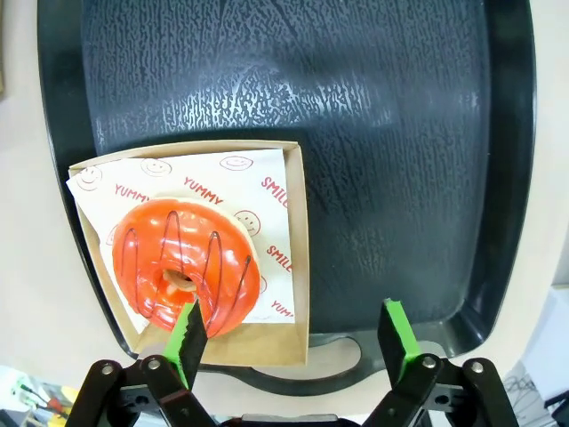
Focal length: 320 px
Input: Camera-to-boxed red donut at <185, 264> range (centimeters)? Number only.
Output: 16.3
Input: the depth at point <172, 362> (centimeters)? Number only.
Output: 9.7
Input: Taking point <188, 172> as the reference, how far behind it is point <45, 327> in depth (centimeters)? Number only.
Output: 10.2
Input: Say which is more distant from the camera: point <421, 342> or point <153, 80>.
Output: point <421, 342>
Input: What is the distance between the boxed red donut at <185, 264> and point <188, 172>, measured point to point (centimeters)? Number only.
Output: 4.8
